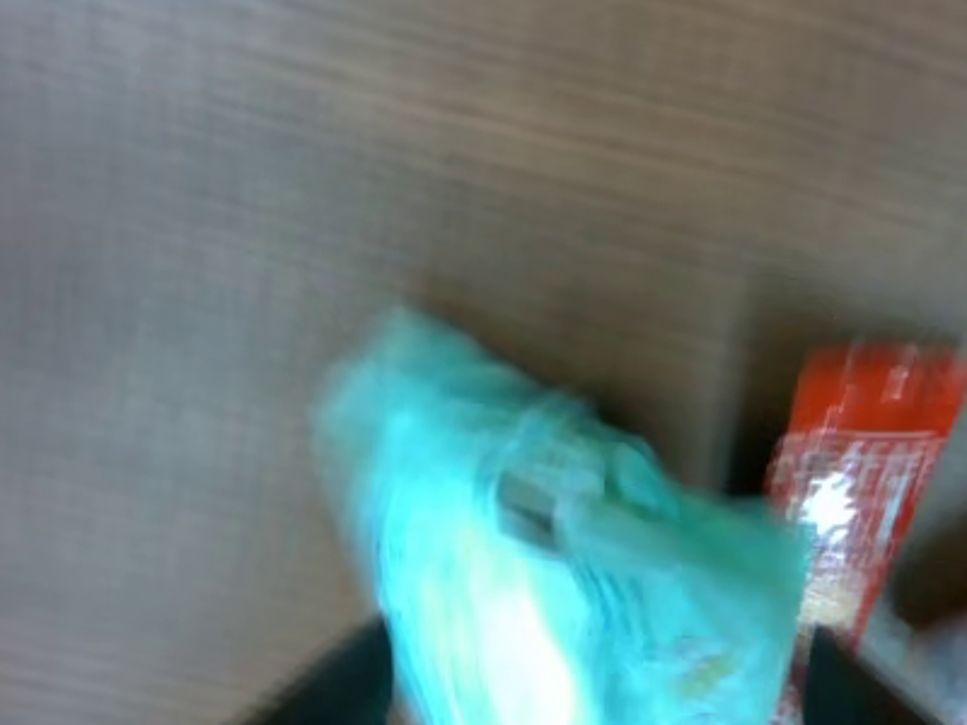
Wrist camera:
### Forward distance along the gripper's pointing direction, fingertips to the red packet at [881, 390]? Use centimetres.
5.1cm

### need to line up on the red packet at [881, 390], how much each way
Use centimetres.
4.9cm to the right, then 1.2cm up

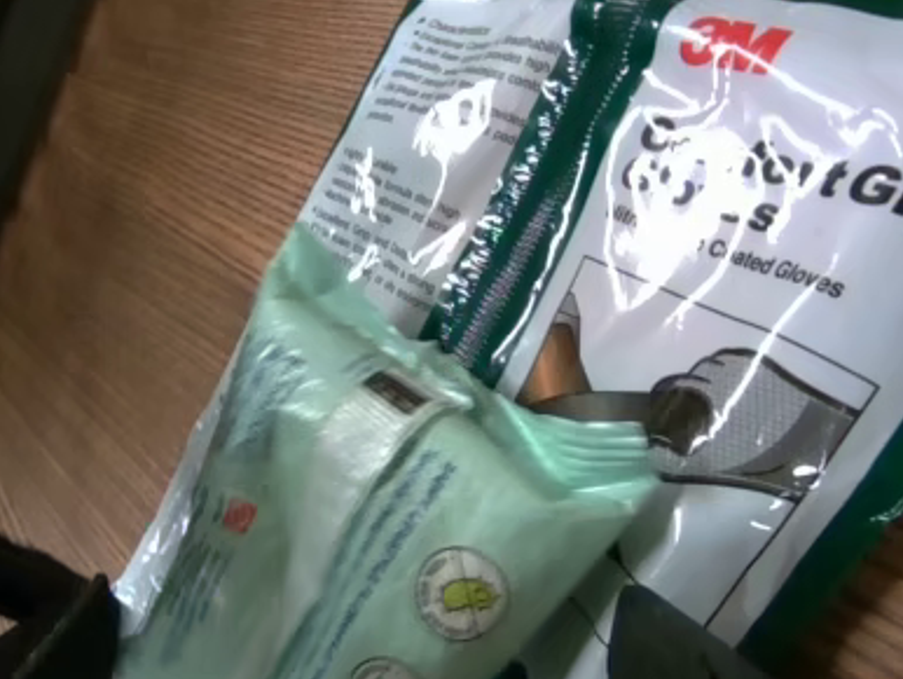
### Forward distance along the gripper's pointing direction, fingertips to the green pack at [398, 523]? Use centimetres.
1.5cm

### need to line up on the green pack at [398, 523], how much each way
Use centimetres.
0.5cm to the right, then 0.4cm up

